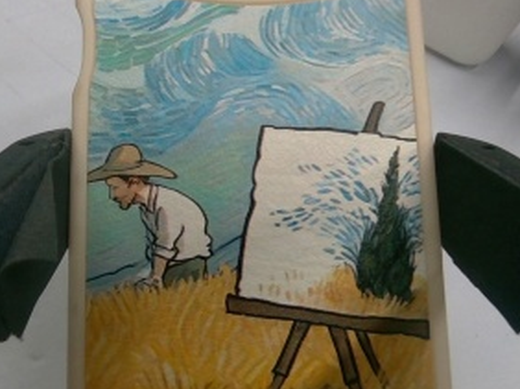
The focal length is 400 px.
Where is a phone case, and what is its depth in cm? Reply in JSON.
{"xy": [257, 288], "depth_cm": 7.7}
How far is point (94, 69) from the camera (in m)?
0.081
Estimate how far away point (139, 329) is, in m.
0.075
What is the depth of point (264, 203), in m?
0.079
